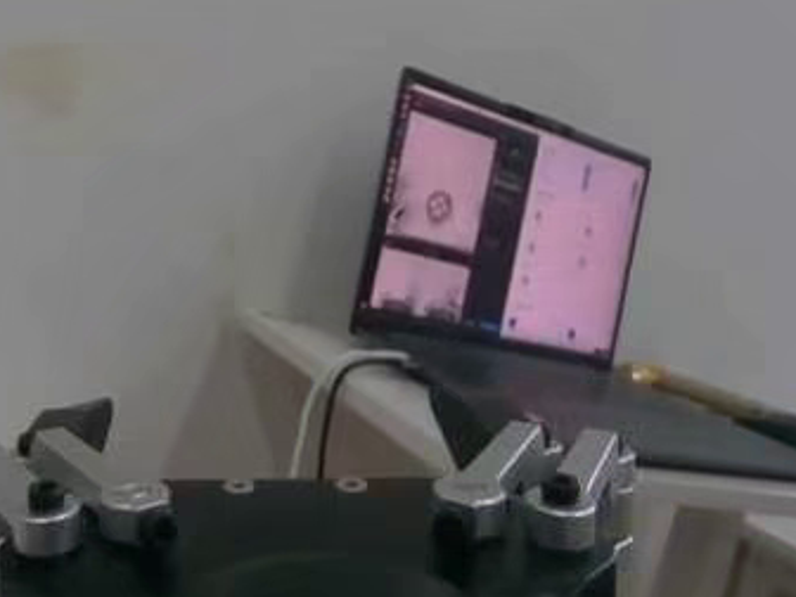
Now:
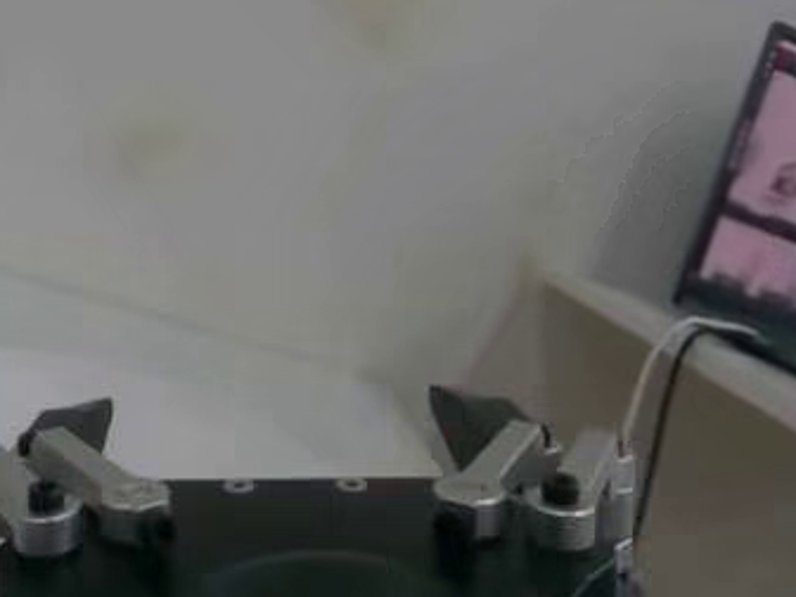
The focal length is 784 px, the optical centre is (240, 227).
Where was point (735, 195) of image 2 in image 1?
[392, 226]
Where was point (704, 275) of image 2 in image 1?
[374, 303]
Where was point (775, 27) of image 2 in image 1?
[406, 72]
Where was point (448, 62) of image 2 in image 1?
[120, 124]
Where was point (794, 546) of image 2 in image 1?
hidden
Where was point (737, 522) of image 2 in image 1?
hidden
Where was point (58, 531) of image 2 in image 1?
on the gripper
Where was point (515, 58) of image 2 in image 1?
[185, 114]
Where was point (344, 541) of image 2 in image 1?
on the gripper
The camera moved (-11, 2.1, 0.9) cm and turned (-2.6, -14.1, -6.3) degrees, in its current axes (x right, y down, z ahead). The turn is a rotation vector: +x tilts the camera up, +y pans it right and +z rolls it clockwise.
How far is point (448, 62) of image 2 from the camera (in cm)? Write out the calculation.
Match in image 1: (120, 124)
Lens distortion: small
Corrected for the turn = (120, 124) rotated by (2.6, 14.1, 6.3) degrees = (328, 86)
Shift in x = 328 − 448 = -120 px
Pixels from centre = 328 − 240 = 88 px
Depth = (focal length × move right − pixels from centre × move ahead) / shift = (784 × (-11) − 88 × 0.9) / (-120) = (-8624 − 79.2) / (-120) = -8703.2 / (-120) = 72.5 cm
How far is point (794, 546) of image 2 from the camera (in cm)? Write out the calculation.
Match in image 1: hidden, so can't triangulate
Estimated depth ≈ 80.8 cm
